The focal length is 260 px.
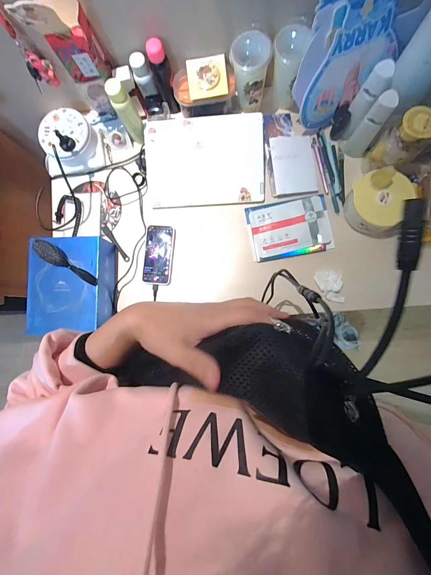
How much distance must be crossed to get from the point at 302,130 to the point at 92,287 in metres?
0.656

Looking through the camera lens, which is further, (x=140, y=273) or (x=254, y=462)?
(x=140, y=273)

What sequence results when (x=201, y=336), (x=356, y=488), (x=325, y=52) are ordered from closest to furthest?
(x=356, y=488) → (x=201, y=336) → (x=325, y=52)

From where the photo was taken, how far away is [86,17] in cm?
51.8

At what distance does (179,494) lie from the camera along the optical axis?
157 millimetres

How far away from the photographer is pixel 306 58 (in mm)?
537

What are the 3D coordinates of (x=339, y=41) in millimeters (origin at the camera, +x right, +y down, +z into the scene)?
(245, -486, 519)

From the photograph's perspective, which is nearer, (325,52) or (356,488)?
(356,488)

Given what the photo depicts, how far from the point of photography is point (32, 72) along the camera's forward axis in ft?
1.964

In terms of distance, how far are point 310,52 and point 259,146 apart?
0.194 meters

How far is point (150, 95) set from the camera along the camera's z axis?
65.9 centimetres

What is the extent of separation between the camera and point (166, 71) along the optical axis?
616 mm

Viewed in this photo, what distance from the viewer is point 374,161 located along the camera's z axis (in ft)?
2.039

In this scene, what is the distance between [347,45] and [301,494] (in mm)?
747

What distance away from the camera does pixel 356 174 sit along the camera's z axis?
66.6cm

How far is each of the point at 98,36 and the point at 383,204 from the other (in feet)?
2.342

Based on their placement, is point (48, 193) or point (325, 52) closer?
point (325, 52)

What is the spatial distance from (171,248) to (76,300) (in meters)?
0.258

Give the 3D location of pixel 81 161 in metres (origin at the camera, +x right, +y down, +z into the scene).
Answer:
(-0.356, -0.335, 0.699)

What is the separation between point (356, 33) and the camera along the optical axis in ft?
1.700

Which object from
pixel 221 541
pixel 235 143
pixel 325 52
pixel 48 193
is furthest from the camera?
pixel 48 193

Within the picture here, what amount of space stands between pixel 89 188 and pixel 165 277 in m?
0.335

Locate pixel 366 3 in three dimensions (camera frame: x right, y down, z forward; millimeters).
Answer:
(278, -522, 482)
